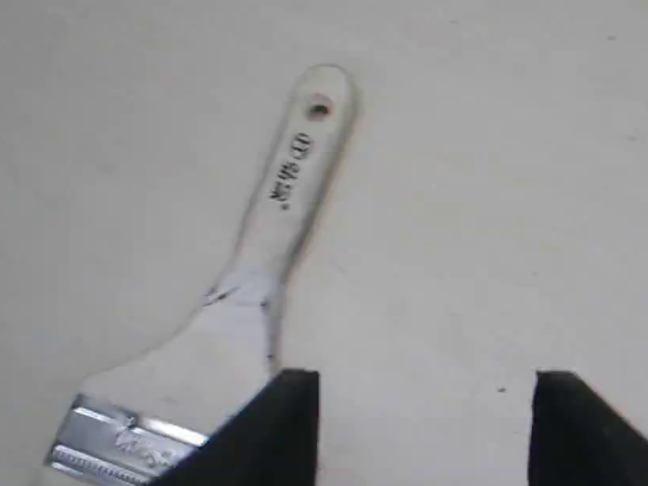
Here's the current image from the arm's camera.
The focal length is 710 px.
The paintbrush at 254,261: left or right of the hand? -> Looks like left.
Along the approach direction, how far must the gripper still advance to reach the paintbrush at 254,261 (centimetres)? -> About 16.8 cm, forward only.
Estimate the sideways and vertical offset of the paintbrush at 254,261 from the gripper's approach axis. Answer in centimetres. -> You'd move 6.9 cm left and 3.6 cm down.
